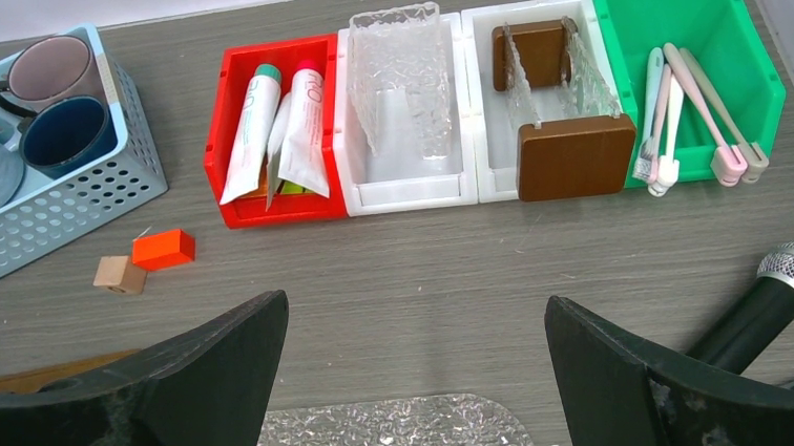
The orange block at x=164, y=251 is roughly 0.03 metres across.
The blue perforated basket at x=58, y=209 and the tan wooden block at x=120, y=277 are 0.10 metres apart.
